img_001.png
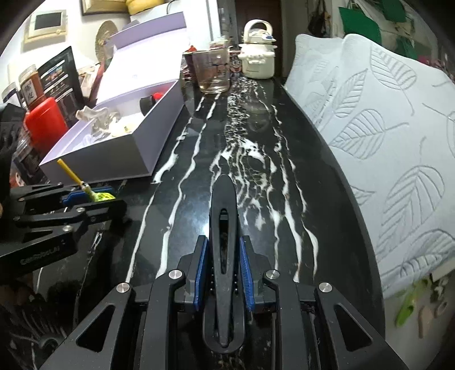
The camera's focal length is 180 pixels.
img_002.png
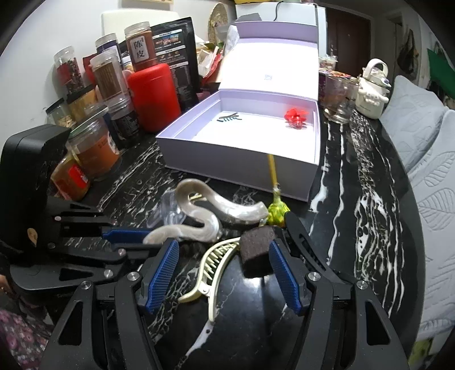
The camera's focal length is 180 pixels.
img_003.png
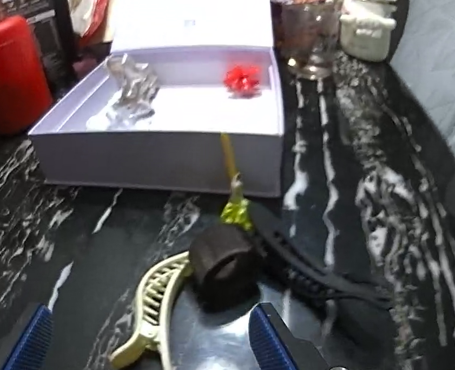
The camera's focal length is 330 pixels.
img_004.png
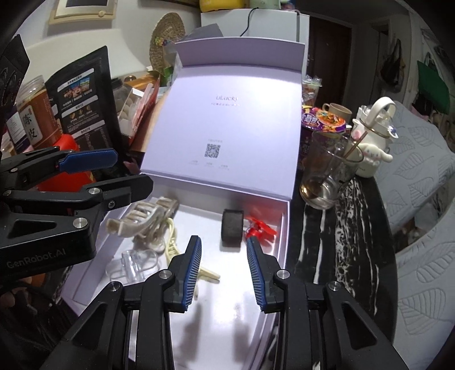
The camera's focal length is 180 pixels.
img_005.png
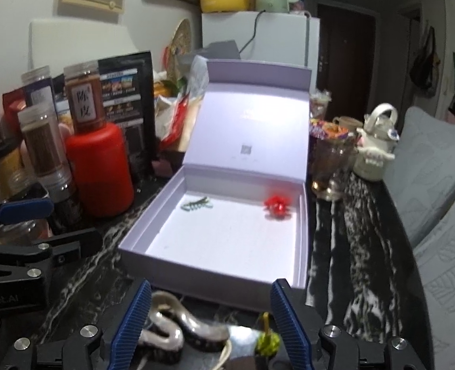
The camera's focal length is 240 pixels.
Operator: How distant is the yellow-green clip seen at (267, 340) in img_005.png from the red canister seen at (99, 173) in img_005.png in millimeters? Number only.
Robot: 336
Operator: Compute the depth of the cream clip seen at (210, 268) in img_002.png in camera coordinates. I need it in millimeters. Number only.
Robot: 147
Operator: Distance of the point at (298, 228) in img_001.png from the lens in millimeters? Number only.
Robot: 134
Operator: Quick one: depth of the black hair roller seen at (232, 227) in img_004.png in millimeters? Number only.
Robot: 200
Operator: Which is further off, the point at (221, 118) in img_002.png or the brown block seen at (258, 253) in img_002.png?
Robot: point at (221, 118) in img_002.png
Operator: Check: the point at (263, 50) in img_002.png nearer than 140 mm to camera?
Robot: nope
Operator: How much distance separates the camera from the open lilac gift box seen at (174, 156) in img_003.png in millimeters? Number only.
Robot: 261
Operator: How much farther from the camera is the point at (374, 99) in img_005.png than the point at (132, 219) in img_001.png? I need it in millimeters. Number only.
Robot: 2905
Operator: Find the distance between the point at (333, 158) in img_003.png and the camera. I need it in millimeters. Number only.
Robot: 320
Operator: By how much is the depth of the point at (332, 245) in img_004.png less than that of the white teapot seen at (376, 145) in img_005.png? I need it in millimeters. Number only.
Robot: 276
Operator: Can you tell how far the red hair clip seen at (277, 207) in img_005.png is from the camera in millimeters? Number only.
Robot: 406
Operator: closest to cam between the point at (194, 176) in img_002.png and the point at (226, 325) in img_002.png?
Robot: point at (226, 325) in img_002.png
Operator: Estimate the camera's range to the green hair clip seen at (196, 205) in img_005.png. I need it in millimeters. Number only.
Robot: 428
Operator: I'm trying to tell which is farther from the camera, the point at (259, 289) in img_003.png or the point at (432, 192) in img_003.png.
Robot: point at (432, 192) in img_003.png
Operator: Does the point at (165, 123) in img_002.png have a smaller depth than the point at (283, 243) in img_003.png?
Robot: nope
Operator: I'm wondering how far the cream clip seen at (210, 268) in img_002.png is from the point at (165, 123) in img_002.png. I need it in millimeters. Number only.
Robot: 334
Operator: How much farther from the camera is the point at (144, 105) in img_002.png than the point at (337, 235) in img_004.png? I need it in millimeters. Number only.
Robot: 90
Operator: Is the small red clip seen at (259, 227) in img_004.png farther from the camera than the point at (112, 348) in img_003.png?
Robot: yep
